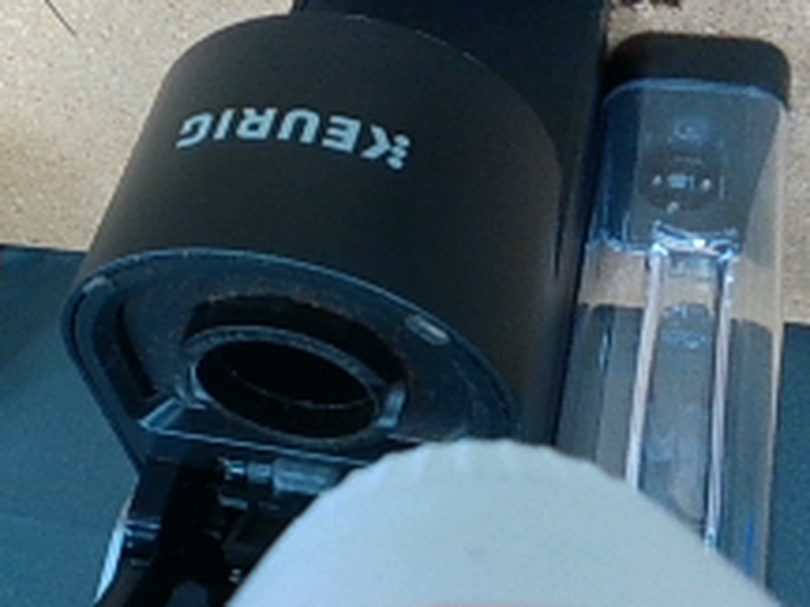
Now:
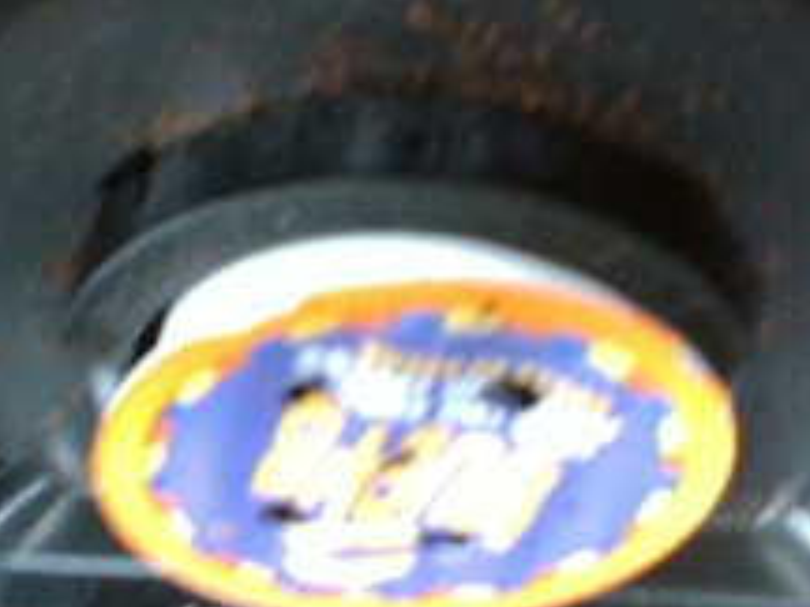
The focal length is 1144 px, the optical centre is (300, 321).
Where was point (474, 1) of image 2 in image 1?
[292, 282]
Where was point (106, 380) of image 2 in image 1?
[193, 369]
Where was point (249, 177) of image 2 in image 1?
[232, 319]
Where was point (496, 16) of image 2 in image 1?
[299, 285]
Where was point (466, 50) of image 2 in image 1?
[293, 291]
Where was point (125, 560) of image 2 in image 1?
[201, 434]
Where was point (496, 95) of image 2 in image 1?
[305, 302]
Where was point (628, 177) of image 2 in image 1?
[342, 328]
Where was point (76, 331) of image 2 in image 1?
[183, 354]
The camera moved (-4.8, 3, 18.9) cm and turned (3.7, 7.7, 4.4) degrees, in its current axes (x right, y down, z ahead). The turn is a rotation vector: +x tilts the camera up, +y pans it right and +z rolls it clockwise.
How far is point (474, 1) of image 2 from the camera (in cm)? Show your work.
Same point in image 1: (292, 282)
Lens distortion: small
Corrected for the turn = (292, 282) rotated by (-3.7, -7.7, -4.4) degrees = (137, 363)
Parallax in y = 363 - 1 = 362 px
Pixels from centre = 363 - 321 = 42 px
Depth = (focal length * move down - pixels from centre * move ahead) / parallax = (1144 * 3 - 42 * 18.9) / 362 = (3432 - 793.8) / 362 = 2638.2 / 362 = 7.3 cm
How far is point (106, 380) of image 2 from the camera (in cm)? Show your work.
Same point in image 1: (193, 369)
Lens distortion: small
Corrected for the turn = (193, 369) rotated by (-3.7, -7.7, -4.4) degrees = (41, 460)
Parallax in y = 460 - 380 = 80 px
Pixels from centre = 460 - 321 = 139 px
Depth = (focal length * move down - pixels from centre * move ahead) / parallax = (1144 * 3 - 139 * 18.9) / 80 = (3432 - 2627.1) / 80 = 804.9 / 80 = 10.1 cm
